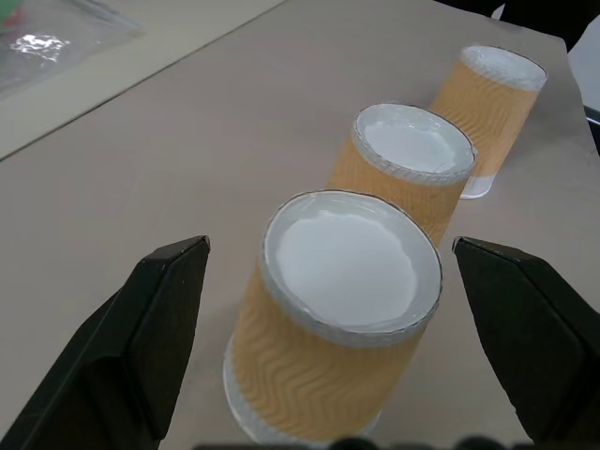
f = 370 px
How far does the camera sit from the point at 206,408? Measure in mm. 146 millimeters
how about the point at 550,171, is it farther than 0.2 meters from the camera yes
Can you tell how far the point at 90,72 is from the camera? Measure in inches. 12.2 inches
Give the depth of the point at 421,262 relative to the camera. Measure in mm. 107 millimeters
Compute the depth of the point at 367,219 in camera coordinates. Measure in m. 0.117 meters
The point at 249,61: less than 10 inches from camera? no
